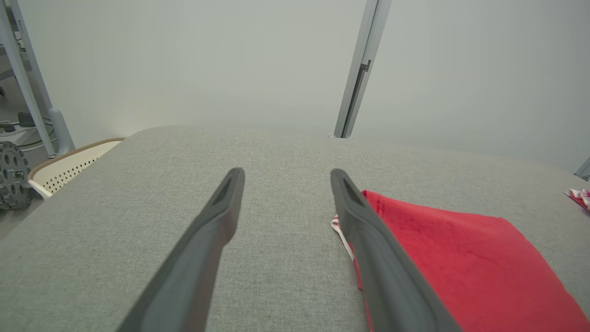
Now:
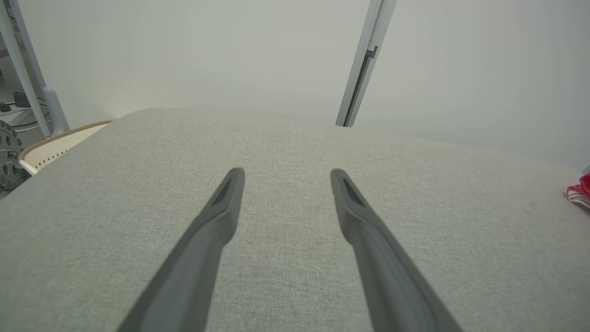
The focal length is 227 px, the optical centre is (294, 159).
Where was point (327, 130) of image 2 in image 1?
[326, 142]
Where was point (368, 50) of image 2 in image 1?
[362, 64]
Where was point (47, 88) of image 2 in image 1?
[53, 109]
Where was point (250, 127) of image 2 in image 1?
[254, 142]
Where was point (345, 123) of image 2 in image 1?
[342, 134]
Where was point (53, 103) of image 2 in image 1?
[58, 123]
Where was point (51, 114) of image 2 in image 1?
[56, 133]
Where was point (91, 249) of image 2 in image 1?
[116, 263]
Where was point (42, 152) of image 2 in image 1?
[49, 171]
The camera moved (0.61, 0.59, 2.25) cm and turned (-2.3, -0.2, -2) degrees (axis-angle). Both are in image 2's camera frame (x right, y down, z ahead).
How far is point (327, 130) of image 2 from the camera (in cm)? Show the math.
Same point in image 1: (326, 142)
Lens distortion: small
With the camera's turn undone = (326, 142) rotated by (2.3, 0.2, 2) degrees = (328, 134)
Disparity in y = 134 - 130 = 4 px, too small to triangulate
Estimated depth: about 45.2 cm
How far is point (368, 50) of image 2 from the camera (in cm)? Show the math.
Same point in image 1: (362, 64)
Lens distortion: small
With the camera's turn undone = (362, 64) rotated by (2.3, 0.2, 2) degrees = (368, 56)
Disparity in y = 56 - 50 = 6 px, too small to triangulate
Estimated depth: about 67.6 cm
